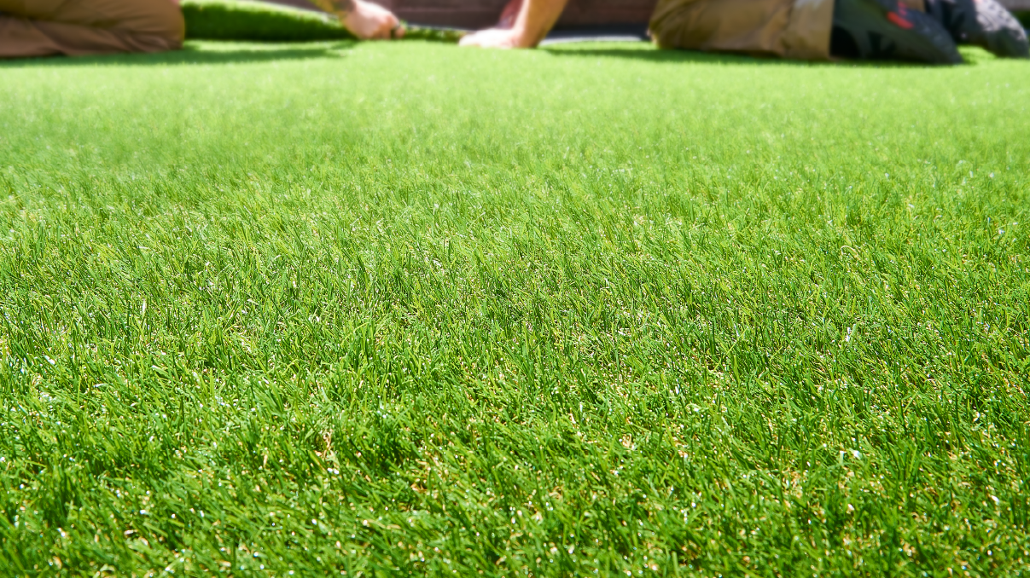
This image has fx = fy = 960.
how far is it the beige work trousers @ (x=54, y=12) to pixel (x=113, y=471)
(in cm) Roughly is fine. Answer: Estimated: 150 cm.
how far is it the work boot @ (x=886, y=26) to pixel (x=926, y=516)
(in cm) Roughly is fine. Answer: Estimated: 124 cm.
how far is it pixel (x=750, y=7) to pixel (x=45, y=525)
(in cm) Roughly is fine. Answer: Estimated: 157 cm.
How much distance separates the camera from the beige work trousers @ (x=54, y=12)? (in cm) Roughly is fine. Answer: The depth is 185 cm.
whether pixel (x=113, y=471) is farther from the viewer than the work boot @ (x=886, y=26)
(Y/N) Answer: N.
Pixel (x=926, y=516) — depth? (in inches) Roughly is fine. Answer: That's 22 in.
